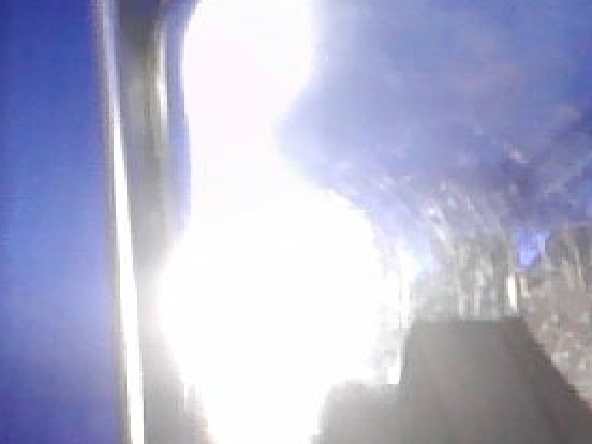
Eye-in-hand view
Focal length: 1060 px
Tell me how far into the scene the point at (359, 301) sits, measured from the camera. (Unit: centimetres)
18.9 cm.
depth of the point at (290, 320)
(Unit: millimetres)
182 mm.
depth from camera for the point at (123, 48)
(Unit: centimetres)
15.6 cm.
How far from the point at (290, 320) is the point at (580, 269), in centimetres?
5.9 cm.
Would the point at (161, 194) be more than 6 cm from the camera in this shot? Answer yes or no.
Yes.
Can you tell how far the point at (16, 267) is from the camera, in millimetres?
646 mm.
